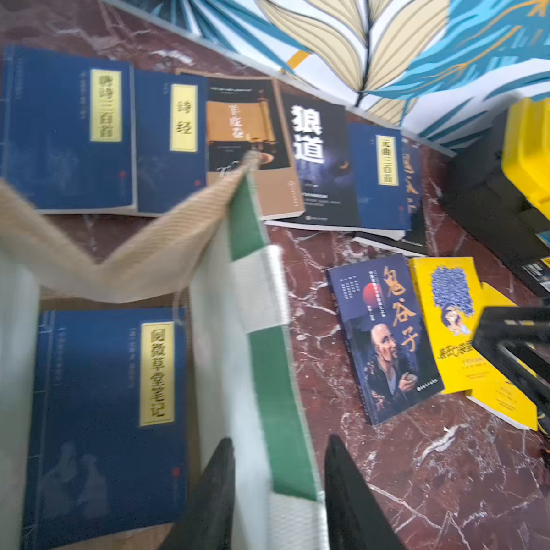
Toward the blue book located at 64,140, the navy book located at 373,289 must move in the image in this vertical direction: up.
The horizontal direction the blue book located at 64,140 must move in the image to reach the navy book located at 373,289 is right.
